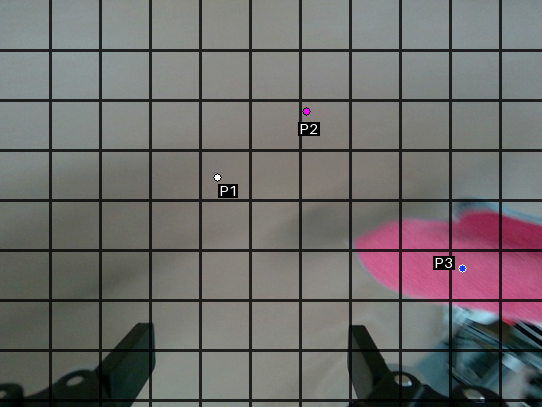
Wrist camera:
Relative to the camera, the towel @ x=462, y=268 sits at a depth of 0.35 m.
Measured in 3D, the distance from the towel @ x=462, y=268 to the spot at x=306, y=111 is 0.33 m.
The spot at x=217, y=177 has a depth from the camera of 0.48 m.
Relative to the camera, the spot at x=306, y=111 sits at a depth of 0.54 m.
